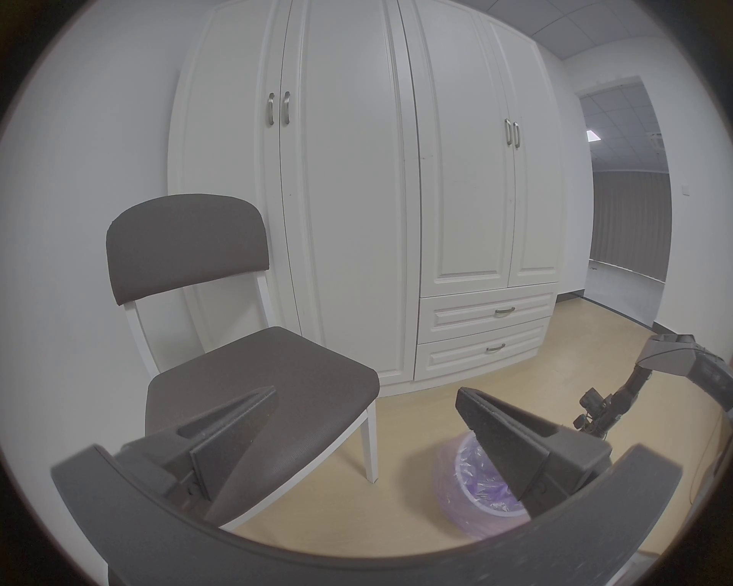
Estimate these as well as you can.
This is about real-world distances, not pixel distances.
Q1. Between the spot at pixel (324, 123) and the spot at pixel (224, 364), how far is it? Use a full sentence.
A1. The estimated distance from the spot at pixel (324, 123) to the spot at pixel (224, 364) is 65.3 centimetres.

Q2. How far is the spot at pixel (287, 337) located from the spot at pixel (242, 417)? Use a full sentence.
A2. The vector from the spot at pixel (287, 337) to the spot at pixel (242, 417) has a length of 42.3 centimetres.

Q3. Between the spot at pixel (324, 123) and the spot at pixel (273, 429), what's closest to the camera? Use a full sentence.
A3. Comparing the spot at pixel (324, 123) with the spot at pixel (273, 429), the nearer to the camera is the spot at pixel (273, 429).

Q4. Less than 110 centimetres between the lens and the spot at pixel (357, 448)? (yes/no)
A4. Yes.

Q5. Could you estimate how far the spot at pixel (224, 364) is from the camera? Use a full sentence.
A5. From the lens, the spot at pixel (224, 364) is about 34.4 centimetres away.

